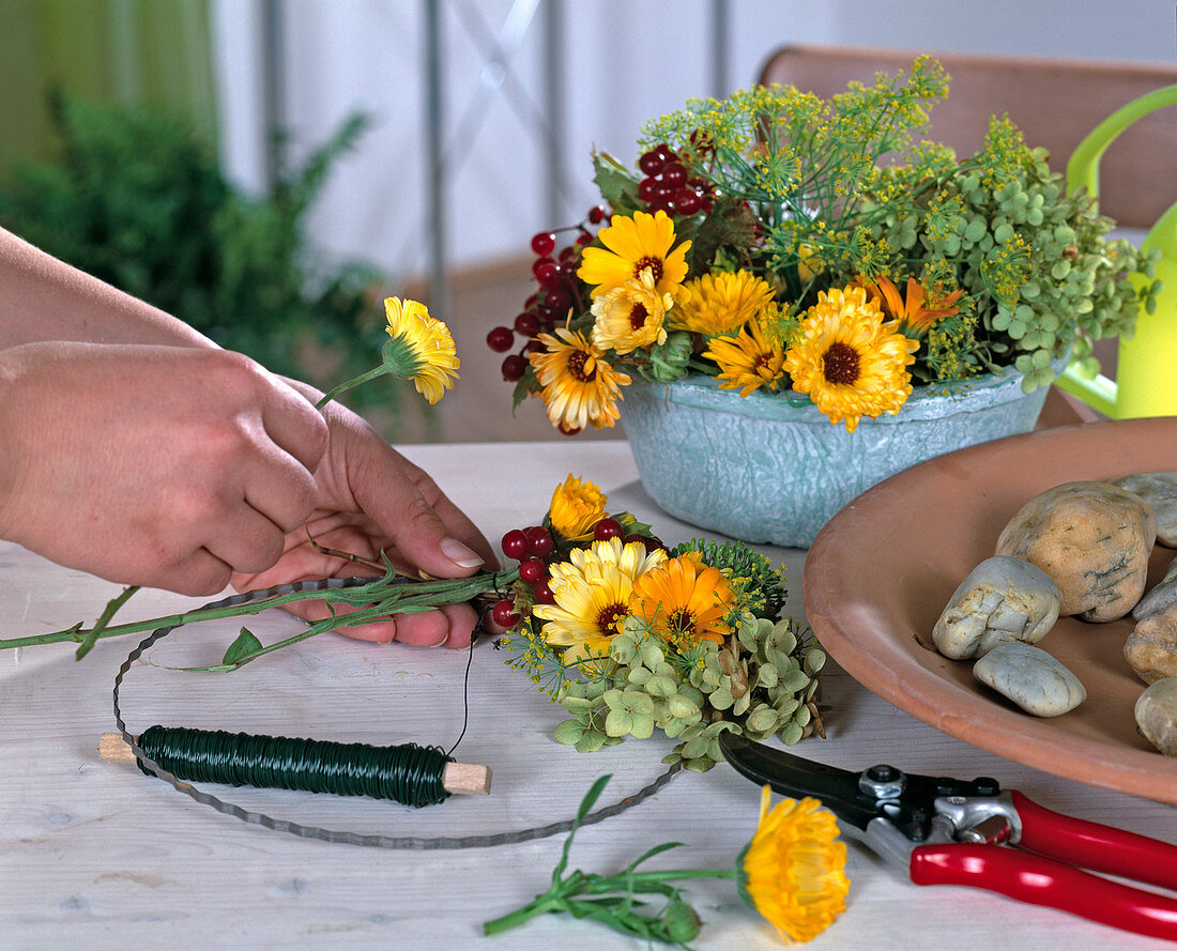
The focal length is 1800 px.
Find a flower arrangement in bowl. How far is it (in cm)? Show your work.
Location: (812, 297)
Opposite edges: (506, 359), (1151, 256)
Span in pixels = √((1151 - 506)² + (359 - 256)²) = 653 px
Actual span ≈ 34.7 cm
Distance from the camera = focal length × actual span / span in pixels = 1800 × 34.7 / 653 = 95.7 cm
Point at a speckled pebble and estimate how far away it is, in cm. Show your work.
Location: (1086, 545)
Opposite edges: (1022, 506), (1145, 582)
Span in pixels = √((1145 - 1022)² + (582 - 506)²) = 145 px
Actual span ≈ 6.9 cm
Distance from the camera = focal length × actual span / span in pixels = 1800 × 6.9 / 145 = 85.7 cm
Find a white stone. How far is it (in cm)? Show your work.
Location: (997, 609)
Opposite edges: (933, 641), (1052, 580)
Span in pixels = √((1052 - 933)² + (641 - 580)²) = 134 px
Actual span ≈ 6.1 cm
Distance from the camera = focal length × actual span / span in pixels = 1800 × 6.1 / 134 = 81.9 cm
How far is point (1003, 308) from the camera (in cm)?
94.2
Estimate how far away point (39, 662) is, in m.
0.910
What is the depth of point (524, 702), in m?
0.871
